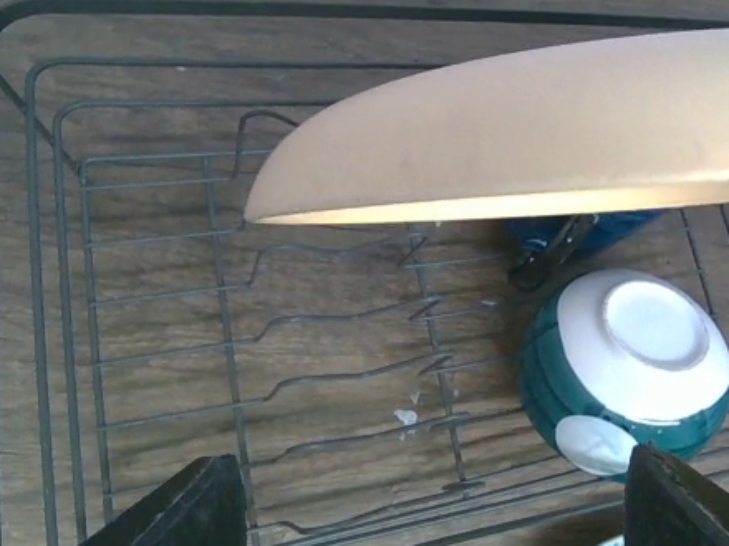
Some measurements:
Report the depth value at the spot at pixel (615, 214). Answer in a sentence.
The spot at pixel (615, 214) has a depth from the camera of 12.5 inches.
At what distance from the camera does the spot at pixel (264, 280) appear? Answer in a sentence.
From the viewpoint of this photo, the spot at pixel (264, 280) is 14.7 inches away.
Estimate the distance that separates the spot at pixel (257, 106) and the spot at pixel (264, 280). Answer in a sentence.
The actual distance between the spot at pixel (257, 106) and the spot at pixel (264, 280) is close to 4.3 inches.
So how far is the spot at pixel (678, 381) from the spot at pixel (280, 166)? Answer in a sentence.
The direct distance between the spot at pixel (678, 381) and the spot at pixel (280, 166) works out to 9.6 inches.
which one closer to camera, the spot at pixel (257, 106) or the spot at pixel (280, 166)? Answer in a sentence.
The nearer to the camera, of the spot at pixel (257, 106) and the spot at pixel (280, 166), is the spot at pixel (280, 166).
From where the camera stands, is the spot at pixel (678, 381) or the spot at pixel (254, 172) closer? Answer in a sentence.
Of the spot at pixel (678, 381) and the spot at pixel (254, 172), nearest the camera position is the spot at pixel (678, 381).
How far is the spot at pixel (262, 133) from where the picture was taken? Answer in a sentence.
The spot at pixel (262, 133) has a depth from the camera of 15.6 inches.
